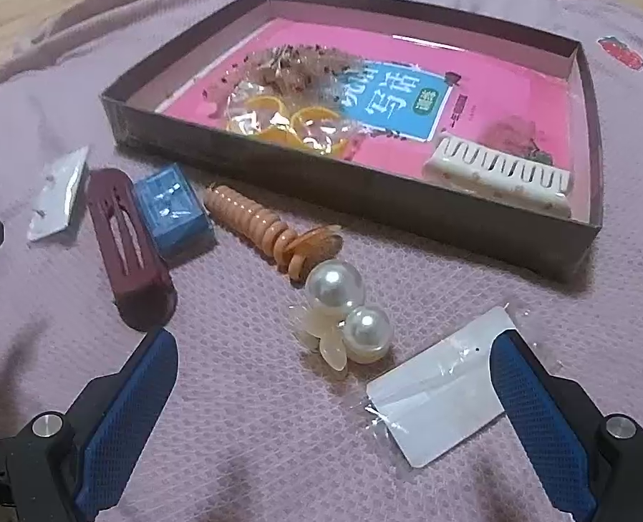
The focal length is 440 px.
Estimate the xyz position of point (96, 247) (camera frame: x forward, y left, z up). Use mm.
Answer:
(227, 128, 5)

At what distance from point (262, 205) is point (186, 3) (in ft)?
1.114

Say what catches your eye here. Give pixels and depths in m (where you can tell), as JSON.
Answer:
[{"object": "blue box", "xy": [172, 214], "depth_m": 0.215}, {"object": "shallow box", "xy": [351, 192], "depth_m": 0.216}, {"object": "white packet", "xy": [442, 406], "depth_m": 0.165}, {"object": "white comb clip", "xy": [502, 173], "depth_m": 0.193}, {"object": "maroon hair clip", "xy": [131, 243], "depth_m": 0.220}, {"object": "orange spiral tie", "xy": [266, 236]}]

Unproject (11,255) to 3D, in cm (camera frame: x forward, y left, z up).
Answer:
(22.6, 19.4, -0.1)

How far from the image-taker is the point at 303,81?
0.875ft

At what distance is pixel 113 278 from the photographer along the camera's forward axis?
202 mm

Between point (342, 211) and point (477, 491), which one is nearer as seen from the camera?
point (477, 491)

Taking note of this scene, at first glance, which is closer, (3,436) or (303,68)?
(3,436)

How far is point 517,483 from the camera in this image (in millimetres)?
146

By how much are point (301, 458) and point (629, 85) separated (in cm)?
39.4

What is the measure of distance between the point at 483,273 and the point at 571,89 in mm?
208

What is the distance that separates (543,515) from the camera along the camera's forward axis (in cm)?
13.6

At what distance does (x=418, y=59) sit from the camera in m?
0.329

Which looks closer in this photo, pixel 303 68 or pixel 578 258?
pixel 578 258

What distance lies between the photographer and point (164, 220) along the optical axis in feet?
0.698

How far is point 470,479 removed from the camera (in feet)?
0.491

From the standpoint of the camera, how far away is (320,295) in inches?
6.99

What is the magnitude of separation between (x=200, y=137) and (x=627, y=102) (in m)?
0.336
